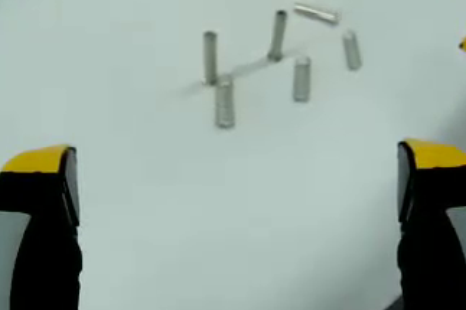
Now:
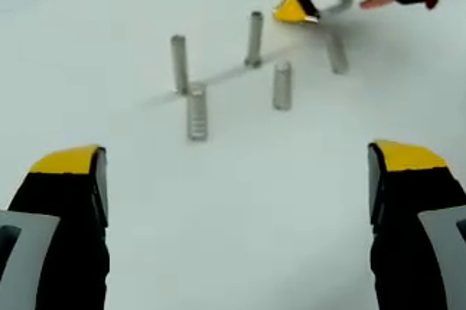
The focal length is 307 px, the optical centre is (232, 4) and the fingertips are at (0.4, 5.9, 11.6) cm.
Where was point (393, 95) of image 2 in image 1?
[403, 92]
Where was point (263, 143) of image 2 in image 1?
[284, 132]
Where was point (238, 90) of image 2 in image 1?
[261, 82]
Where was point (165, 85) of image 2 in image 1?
[193, 76]
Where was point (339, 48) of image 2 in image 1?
[354, 45]
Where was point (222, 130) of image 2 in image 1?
[248, 119]
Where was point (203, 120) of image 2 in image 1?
[230, 110]
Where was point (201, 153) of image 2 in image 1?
[227, 141]
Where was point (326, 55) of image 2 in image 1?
[342, 51]
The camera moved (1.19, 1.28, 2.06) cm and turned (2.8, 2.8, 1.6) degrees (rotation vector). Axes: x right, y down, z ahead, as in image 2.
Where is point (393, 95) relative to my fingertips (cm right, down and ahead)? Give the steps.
Match in image 1: (403, 92)
Lens distortion: too large to triangulate
Depth ≈ 26.1 cm
Right of the camera ≈ 15.8 cm
Down from the camera ≈ 9.0 cm
From the fingertips = (right, down, depth) - fingertips = (15.8, 9.0, 26.1) - (0.4, 5.9, 11.6) = (15.4, 3.1, 14.5) cm
Is that point where the fingertips would close? no
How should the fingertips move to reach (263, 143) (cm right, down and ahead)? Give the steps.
Match in image 1: (284, 132)
Lens distortion: too large to triangulate
Depth ≈ 22.0 cm
Right of the camera ≈ 2.4 cm
Down from the camera ≈ 10.8 cm
From the fingertips = (right, down, depth) - fingertips = (2.4, 10.8, 22.0) - (0.4, 5.9, 11.6) = (2.0, 4.9, 10.4) cm
Is that point where the fingertips would close? no
